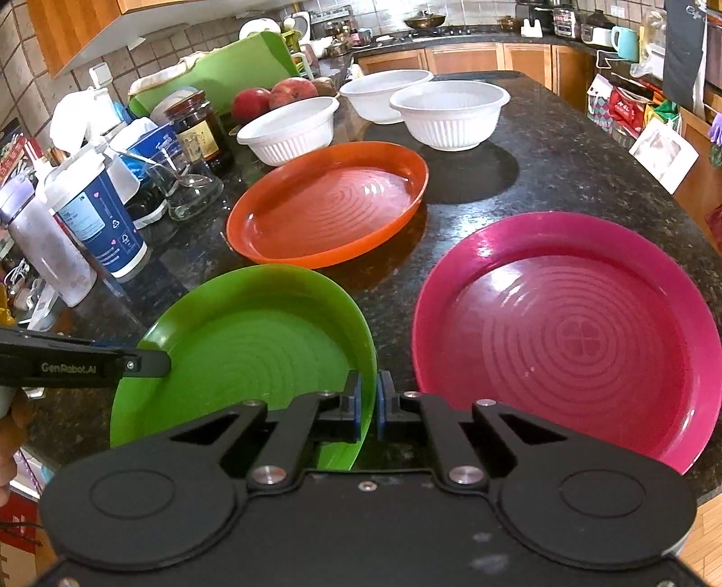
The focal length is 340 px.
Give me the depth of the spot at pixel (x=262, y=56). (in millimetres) around 527 millimeters
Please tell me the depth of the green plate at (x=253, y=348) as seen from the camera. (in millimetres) around 188 millimeters
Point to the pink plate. (x=569, y=339)
